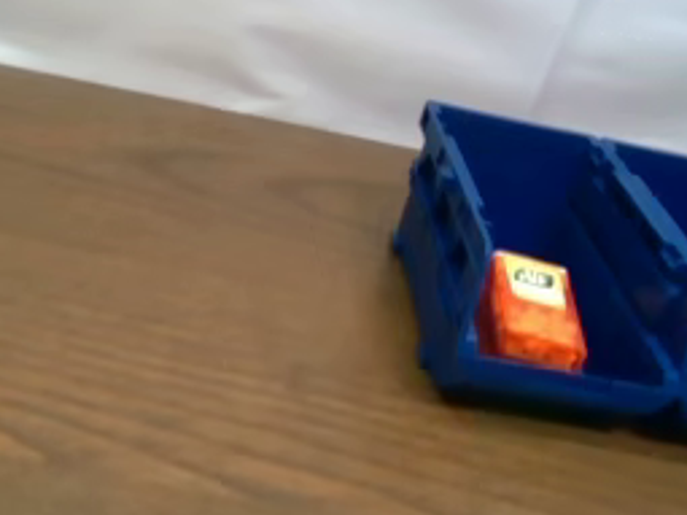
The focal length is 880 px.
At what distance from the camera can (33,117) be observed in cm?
52.8

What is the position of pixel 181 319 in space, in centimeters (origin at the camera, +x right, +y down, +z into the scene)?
(-7.6, 2.9, 40.2)

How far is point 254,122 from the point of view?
1.999ft

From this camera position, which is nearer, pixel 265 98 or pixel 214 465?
pixel 214 465

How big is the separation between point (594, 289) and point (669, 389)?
3.08 inches

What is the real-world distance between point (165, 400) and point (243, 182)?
0.21 m

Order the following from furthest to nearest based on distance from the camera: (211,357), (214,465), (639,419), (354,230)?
(354,230) > (639,419) > (211,357) > (214,465)

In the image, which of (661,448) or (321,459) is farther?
(661,448)

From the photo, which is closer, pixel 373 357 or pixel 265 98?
pixel 373 357

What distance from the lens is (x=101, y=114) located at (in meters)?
0.56

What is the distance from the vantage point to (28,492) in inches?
11.56

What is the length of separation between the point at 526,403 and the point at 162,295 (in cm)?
17.3

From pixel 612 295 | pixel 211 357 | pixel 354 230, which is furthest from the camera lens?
pixel 354 230

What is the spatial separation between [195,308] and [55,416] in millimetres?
100

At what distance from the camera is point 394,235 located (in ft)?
1.71

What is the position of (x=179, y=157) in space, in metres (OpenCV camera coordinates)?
(-0.103, -0.062, 0.536)

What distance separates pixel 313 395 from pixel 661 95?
0.36 m

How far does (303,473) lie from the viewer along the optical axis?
0.34m

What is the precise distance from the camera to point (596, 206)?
47.4 cm

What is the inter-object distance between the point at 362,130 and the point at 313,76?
52 mm

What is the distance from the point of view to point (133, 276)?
0.42m

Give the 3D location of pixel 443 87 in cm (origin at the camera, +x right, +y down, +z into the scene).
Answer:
(6.4, -11.4, 60.4)

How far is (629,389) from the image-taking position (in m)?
0.39
